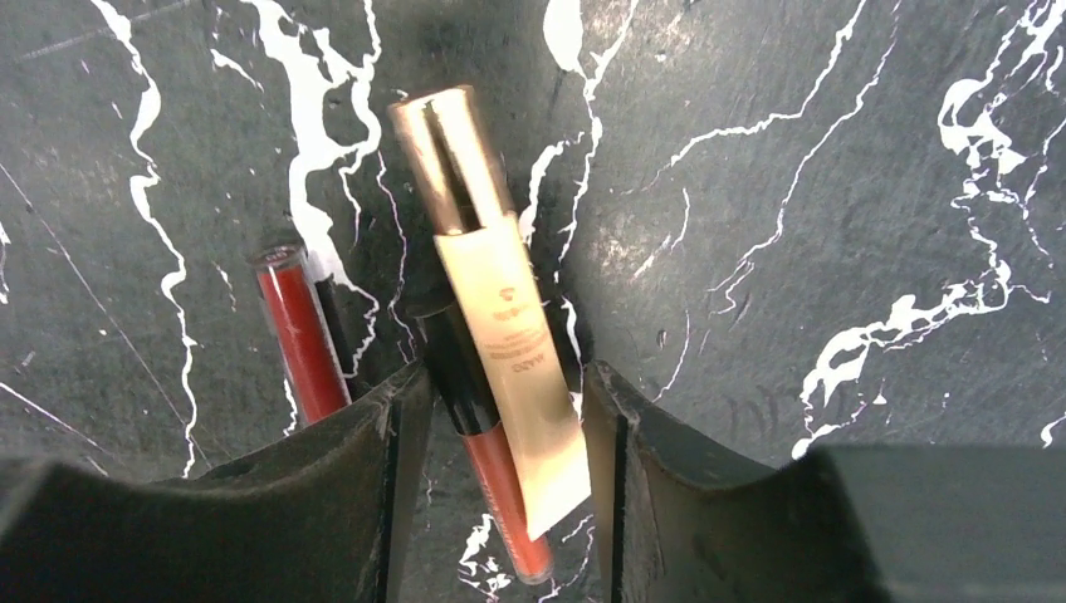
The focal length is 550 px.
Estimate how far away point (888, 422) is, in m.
0.175
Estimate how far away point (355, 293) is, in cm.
14.0
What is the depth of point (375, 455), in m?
0.094
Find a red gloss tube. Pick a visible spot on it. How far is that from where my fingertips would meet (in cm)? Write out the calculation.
Where the fingertips would meet: at (505, 371), depth: about 14.9 cm
Red gloss tube: at (291, 300), depth: about 13.1 cm
Ahead = object depth - fingertip depth = 13.1 - 14.9 = -1.8 cm
Right of the fingertips: about -5.1 cm
Down from the fingertips: about -1.9 cm
Total distance = sqrt(ahead^2 + right^2 + down^2) = sqrt((-1.8)^2 + (-5.1)^2 + (-1.9)^2) = 5.7 cm
